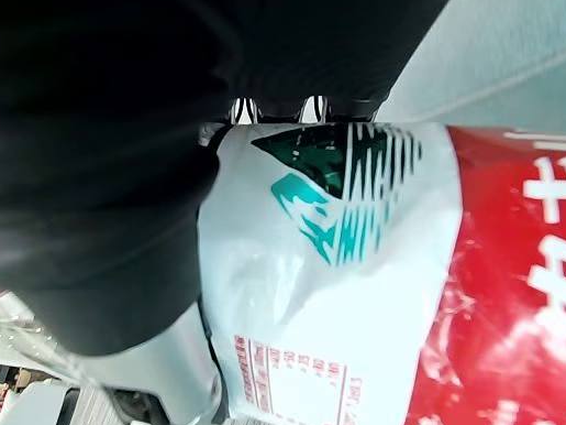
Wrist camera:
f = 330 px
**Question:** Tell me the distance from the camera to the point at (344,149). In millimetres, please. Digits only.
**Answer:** 77

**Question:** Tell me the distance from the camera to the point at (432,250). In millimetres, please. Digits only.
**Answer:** 70

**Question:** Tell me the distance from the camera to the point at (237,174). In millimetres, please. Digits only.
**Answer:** 78

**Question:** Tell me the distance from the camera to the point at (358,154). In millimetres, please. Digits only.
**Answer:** 76

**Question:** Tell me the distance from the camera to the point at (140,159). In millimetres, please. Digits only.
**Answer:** 49

